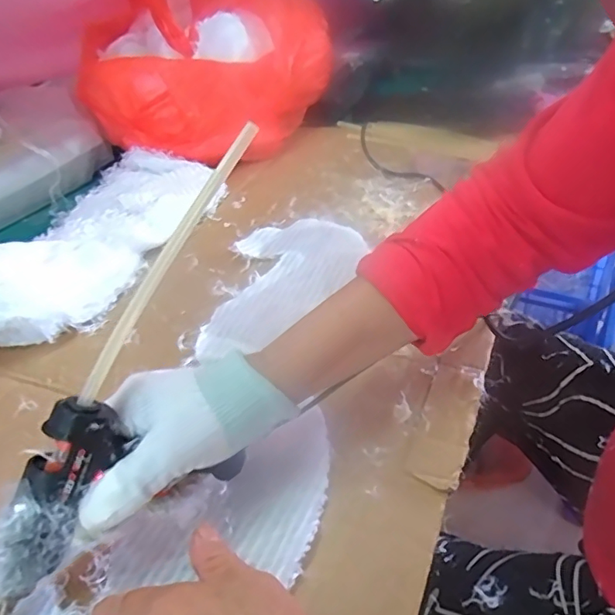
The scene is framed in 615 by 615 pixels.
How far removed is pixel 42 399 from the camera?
0.420 meters

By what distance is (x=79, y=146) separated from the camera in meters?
0.754

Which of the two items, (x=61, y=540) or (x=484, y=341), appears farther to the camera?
(x=484, y=341)

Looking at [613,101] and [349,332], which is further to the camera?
[349,332]

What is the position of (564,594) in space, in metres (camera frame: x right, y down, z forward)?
(0.189, 0.211, 0.361)

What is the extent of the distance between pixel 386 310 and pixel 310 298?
0.568 feet

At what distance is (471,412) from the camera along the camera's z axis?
0.344m

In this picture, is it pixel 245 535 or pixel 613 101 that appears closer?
pixel 613 101

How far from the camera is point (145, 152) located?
2.371 feet

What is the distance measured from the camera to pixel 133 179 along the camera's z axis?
70.8 centimetres

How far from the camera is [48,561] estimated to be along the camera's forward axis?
0.272 meters

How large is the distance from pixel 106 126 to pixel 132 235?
0.967 ft

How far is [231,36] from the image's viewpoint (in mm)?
700

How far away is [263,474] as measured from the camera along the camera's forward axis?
0.329 meters

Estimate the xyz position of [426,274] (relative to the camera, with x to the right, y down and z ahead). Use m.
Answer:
(0.073, -0.020, 0.304)

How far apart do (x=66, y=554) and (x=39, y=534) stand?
18mm

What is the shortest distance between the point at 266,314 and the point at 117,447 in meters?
0.211

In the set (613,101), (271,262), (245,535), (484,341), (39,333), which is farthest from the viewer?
(271,262)

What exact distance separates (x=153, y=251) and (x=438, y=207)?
34.6cm

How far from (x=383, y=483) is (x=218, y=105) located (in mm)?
530

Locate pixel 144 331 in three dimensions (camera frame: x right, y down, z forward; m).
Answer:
(-0.139, 0.021, 0.475)

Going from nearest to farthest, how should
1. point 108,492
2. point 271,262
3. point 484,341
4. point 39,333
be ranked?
point 108,492 → point 484,341 → point 39,333 → point 271,262

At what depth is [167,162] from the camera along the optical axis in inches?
27.72
